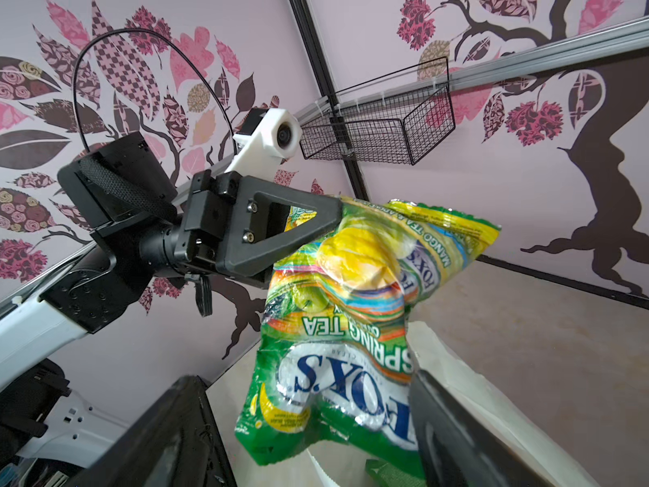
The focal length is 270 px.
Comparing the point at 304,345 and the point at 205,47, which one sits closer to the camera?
the point at 304,345

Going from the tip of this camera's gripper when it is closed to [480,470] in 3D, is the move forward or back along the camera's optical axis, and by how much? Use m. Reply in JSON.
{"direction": "back", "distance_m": 0.032}

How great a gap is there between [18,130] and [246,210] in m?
0.61

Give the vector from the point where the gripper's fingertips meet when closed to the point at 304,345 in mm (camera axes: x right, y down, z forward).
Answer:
(-3, 7, 58)

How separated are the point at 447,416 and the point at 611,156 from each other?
61.9 cm

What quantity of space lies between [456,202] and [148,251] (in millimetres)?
716

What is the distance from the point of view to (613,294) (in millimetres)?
570

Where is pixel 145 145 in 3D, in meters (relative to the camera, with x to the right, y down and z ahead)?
(-0.154, -0.078, 0.219)

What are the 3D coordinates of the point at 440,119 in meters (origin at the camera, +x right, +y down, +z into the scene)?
(0.259, -0.262, 0.628)

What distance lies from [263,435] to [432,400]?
103 mm

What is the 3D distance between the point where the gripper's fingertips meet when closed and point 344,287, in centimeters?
5.7

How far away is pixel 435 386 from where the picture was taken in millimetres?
86

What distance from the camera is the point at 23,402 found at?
30.2cm

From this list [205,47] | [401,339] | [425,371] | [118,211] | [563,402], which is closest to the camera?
[425,371]

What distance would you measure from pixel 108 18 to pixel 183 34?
142mm

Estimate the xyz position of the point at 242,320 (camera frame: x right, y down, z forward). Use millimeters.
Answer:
(-254, 218, 822)

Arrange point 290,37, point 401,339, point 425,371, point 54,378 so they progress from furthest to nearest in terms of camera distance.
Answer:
point 290,37 → point 54,378 → point 401,339 → point 425,371

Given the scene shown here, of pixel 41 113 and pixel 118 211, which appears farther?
pixel 41 113

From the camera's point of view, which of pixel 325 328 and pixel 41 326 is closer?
pixel 325 328

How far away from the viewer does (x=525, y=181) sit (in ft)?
1.94

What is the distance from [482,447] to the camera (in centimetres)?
6.6

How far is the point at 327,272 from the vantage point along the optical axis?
14.9cm

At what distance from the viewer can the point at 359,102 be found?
0.74 metres

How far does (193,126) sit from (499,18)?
636mm

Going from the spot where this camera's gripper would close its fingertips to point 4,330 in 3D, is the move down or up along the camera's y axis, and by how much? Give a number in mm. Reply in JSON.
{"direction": "down", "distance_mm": 29}

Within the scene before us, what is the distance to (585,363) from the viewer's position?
0.49 m

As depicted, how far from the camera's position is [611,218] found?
1.736ft
